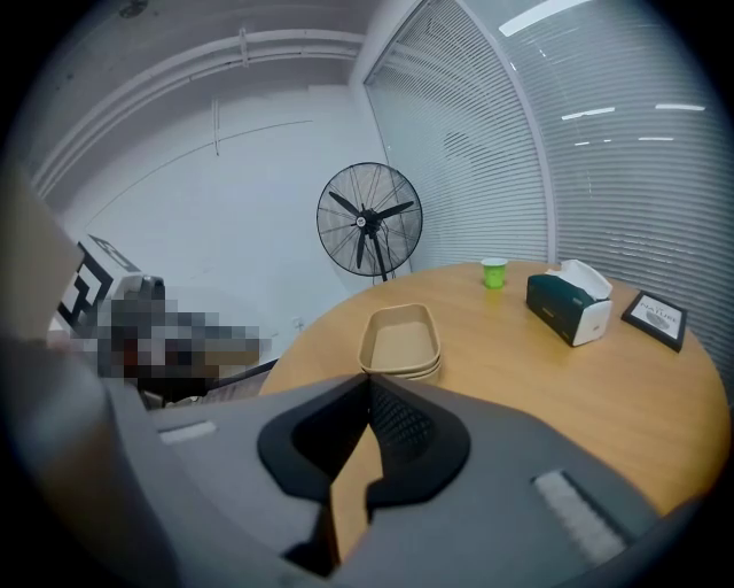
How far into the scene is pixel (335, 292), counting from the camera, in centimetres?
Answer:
Roughly 154.3 cm.
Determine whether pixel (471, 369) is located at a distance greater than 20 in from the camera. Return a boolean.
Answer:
False
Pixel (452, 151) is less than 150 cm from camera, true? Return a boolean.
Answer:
True
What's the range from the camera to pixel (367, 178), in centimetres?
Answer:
Roughly 99.0 cm.
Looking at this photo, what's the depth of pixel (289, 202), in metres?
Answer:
Roughly 1.228 m.
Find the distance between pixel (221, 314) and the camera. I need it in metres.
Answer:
Roughly 1.203 m.
